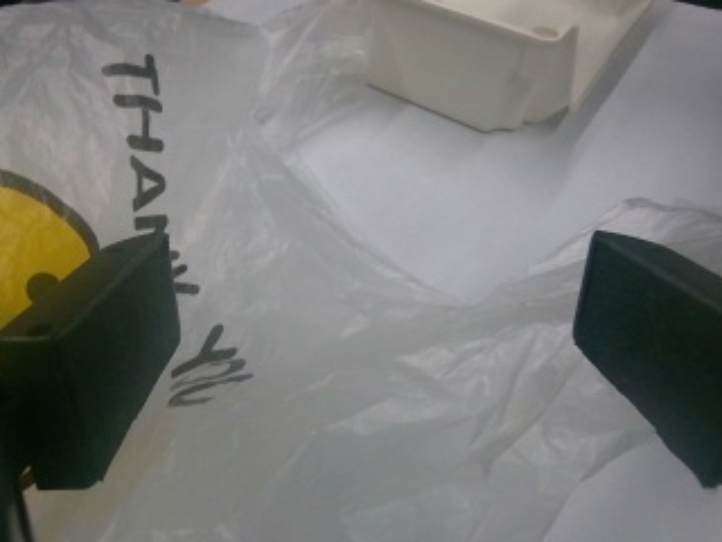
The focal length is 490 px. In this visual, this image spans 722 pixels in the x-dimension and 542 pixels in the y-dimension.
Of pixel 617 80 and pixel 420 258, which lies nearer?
pixel 420 258

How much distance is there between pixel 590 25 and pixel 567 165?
0.215 metres

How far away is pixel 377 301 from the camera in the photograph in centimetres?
25.7

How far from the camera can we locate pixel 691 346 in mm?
77

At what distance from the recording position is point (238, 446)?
207mm

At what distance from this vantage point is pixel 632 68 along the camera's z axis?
43.2 centimetres

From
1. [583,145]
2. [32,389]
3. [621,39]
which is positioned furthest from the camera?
[621,39]

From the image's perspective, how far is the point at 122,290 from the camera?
78 mm

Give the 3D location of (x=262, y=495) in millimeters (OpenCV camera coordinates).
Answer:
(-40, 91, 196)

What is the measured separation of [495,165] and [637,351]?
0.267 m

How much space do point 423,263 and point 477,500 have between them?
12.6 cm

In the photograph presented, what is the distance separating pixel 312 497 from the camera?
0.197 meters

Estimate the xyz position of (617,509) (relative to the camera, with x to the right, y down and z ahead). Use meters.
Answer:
(0.104, 0.097, 0.201)

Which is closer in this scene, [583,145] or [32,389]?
[32,389]

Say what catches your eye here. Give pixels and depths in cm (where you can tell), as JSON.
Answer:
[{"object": "bag", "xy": [12, 102]}, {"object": "box", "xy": [477, 55], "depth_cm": 31.4}]

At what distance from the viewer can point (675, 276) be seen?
0.270 feet

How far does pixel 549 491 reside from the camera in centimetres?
20.4

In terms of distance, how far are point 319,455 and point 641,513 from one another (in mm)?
133
